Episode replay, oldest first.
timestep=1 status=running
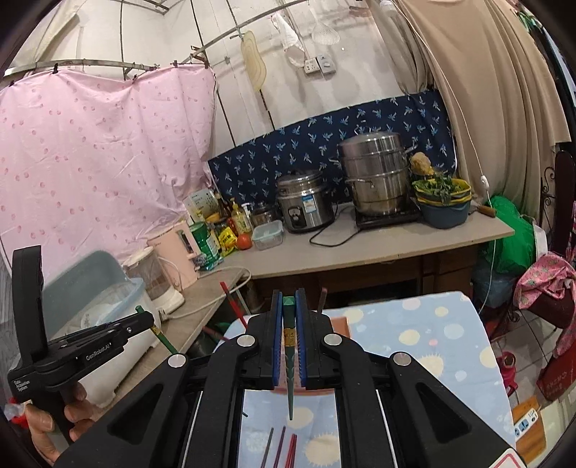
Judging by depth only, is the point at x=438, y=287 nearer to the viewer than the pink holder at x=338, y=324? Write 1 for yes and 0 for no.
0
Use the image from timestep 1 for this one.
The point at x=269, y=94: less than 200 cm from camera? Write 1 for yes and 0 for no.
1
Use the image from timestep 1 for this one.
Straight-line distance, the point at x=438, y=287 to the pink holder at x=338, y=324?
71.2 cm
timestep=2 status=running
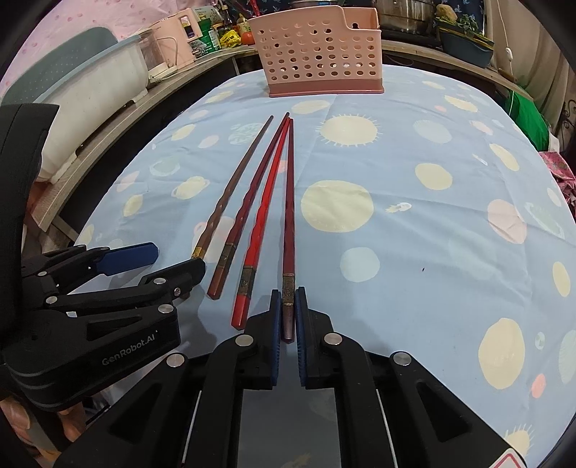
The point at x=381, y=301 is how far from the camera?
11.7 cm
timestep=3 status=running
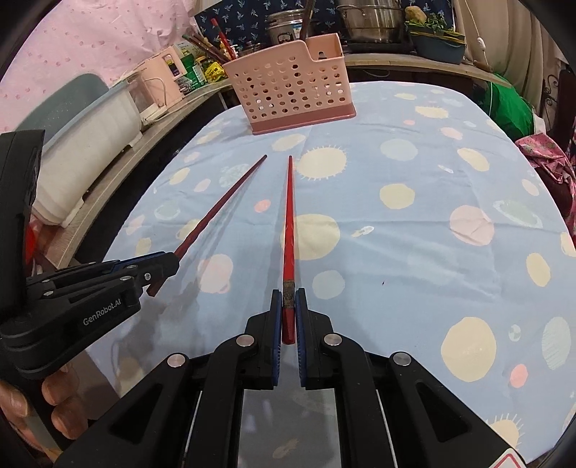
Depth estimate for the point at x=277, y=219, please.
22.2 cm
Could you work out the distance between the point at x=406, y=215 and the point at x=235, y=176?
22.3 cm
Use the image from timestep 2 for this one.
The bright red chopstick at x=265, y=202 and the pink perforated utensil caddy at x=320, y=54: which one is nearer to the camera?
the bright red chopstick
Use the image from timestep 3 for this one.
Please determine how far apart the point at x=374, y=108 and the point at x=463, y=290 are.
33.2 cm
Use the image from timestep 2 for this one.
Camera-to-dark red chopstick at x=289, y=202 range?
16.8 cm
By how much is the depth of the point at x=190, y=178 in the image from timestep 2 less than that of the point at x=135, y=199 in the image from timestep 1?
57.0 cm
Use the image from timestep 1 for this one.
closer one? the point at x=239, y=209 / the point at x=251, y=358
the point at x=251, y=358
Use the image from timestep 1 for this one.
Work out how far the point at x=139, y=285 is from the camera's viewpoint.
49.4 cm
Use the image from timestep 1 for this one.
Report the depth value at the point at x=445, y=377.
27.4 cm
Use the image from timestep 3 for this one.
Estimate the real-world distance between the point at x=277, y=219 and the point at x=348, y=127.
19.1 cm
